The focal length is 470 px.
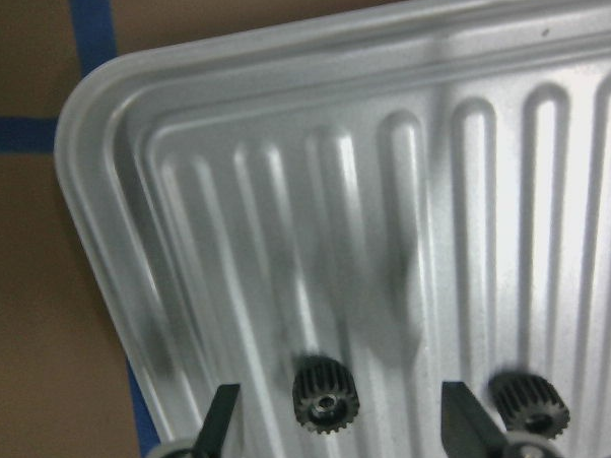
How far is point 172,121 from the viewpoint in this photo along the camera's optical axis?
0.416ft

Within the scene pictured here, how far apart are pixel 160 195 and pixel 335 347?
7.5 centimetres

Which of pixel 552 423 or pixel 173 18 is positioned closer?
pixel 173 18

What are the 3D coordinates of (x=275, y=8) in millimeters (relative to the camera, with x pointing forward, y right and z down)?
(119, -8, -55)

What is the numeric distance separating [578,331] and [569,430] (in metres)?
0.045

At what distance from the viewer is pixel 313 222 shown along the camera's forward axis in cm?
14.0

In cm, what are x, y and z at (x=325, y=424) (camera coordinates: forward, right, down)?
(15.4, 0.6, 6.4)

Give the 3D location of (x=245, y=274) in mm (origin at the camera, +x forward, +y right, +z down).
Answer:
(145, -19, 14)

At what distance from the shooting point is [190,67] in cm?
11.9

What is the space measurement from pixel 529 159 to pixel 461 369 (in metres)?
0.074

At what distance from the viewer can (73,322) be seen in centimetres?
15.2

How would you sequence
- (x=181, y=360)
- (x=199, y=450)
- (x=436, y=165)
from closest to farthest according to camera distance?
1. (x=199, y=450)
2. (x=436, y=165)
3. (x=181, y=360)

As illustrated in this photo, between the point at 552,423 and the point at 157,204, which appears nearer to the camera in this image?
the point at 157,204

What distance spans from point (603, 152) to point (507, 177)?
28mm

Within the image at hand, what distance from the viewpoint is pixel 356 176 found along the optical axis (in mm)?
135

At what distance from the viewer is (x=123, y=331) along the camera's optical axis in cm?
14.5

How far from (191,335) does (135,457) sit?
0.203 ft

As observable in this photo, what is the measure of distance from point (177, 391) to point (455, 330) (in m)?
0.095

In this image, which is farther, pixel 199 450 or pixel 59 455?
pixel 59 455

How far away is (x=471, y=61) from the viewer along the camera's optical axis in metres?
0.124

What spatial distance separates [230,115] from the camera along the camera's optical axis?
12.7 centimetres

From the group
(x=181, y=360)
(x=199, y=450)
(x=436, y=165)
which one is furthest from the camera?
(x=181, y=360)

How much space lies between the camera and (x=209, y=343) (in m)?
0.154
